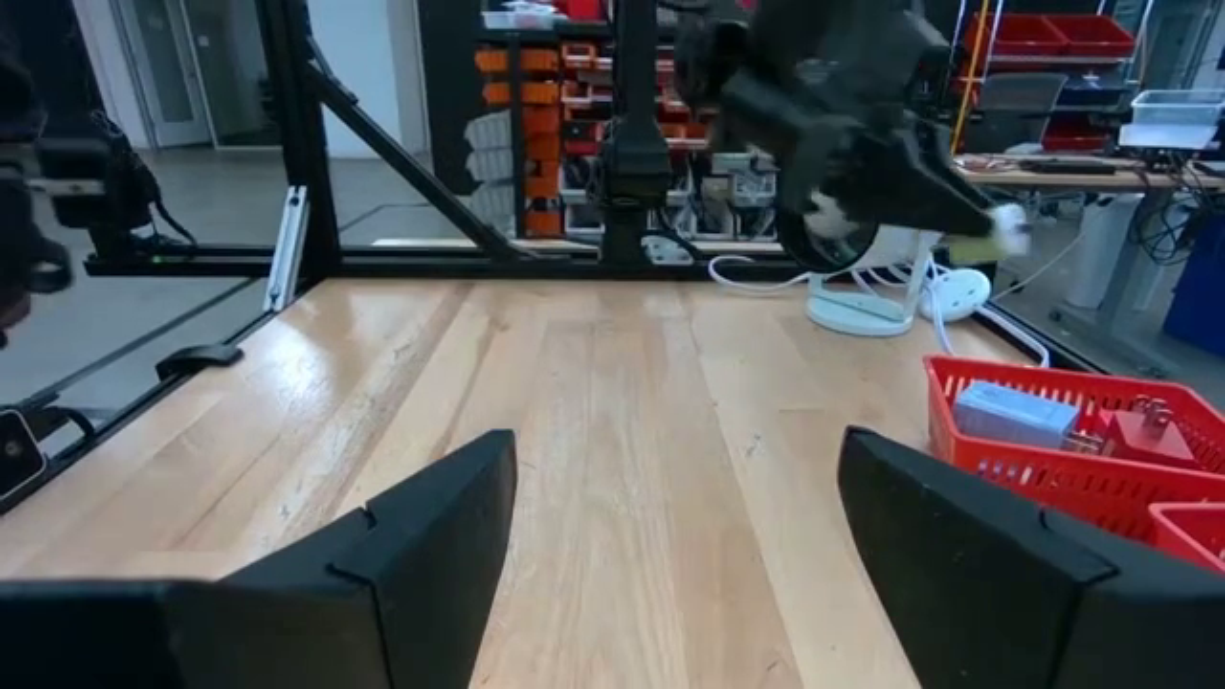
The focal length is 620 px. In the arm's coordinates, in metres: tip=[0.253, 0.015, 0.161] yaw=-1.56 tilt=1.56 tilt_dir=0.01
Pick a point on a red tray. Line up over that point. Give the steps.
Red tray: at (1103, 488)
Going straight down, the gripper lands: below the image
Error right in the image ≈ 0.235 m
Error up in the image ≈ 0.164 m
Image right, in the arm's axes = (cos(yaw), sin(yaw)) = (cos(-1.56), sin(-1.56)) = (0.011, -1.000)
Image up, in the arm's axes = (-sin(yaw), cos(yaw)) = (1.000, 0.011)
Move = error right × image right + error up × image up = 0.235 × (0.011, -1.000) + 0.164 × (1.000, 0.011) = (0.167, -0.233) m
Target = tip + move = (0.253, 0.015) + (0.167, -0.233) = (0.420, -0.218) m
Length of the move = √(0.167² + (-0.233)²) = 0.287 m
Lined up already (within 0.02 m)? 0.287 ≥ 0.02, so no
